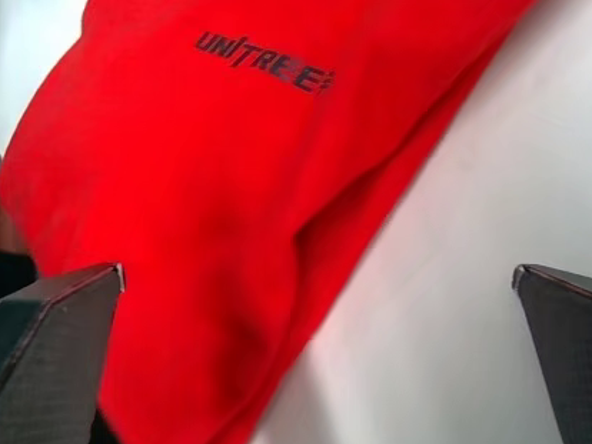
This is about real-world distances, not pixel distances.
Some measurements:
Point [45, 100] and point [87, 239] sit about 10.4 centimetres from each other.
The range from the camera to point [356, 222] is 12.4 centimetres.
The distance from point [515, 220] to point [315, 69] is 6.2 centimetres.
